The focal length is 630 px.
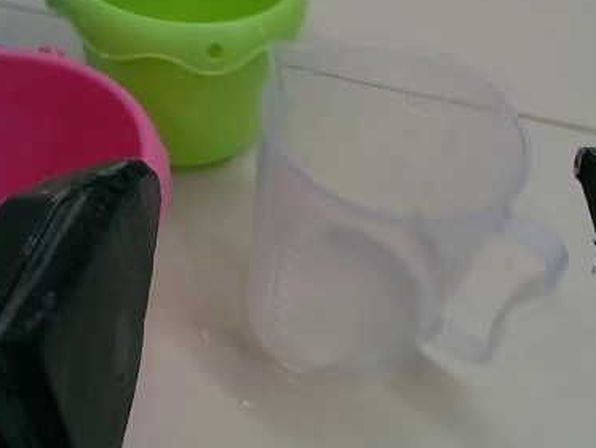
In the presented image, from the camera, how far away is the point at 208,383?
257 mm

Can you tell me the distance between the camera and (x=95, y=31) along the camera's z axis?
261mm

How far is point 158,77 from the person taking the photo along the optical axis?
266mm

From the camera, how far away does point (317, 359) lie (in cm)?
26.7

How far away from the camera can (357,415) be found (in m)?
0.256

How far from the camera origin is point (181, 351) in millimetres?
263

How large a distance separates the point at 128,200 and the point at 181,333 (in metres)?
0.191

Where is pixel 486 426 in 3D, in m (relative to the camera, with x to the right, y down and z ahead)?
(0.077, 0.082, 0.258)

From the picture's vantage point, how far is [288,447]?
0.808ft

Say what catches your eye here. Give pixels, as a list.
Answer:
- cup (379, 208)

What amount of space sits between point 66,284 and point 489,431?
23.1 cm

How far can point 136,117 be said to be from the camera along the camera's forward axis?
0.217m

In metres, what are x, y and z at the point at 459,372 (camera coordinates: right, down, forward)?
(0.069, 0.063, 0.271)
